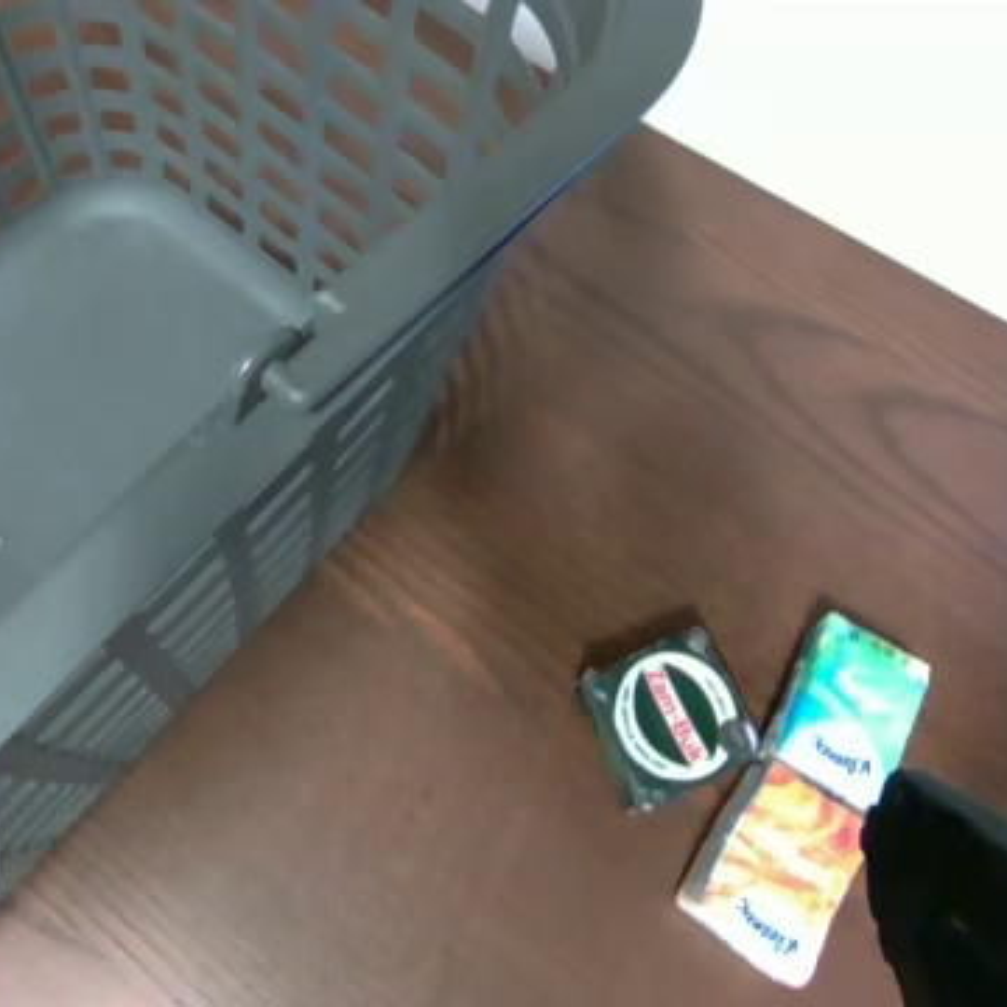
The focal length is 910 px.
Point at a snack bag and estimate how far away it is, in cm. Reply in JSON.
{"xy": [779, 862], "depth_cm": 37.5}
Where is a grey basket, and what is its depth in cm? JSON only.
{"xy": [62, 241], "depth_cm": 48.1}
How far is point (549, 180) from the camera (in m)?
0.194
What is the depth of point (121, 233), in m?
0.487
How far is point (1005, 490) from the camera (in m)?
0.484
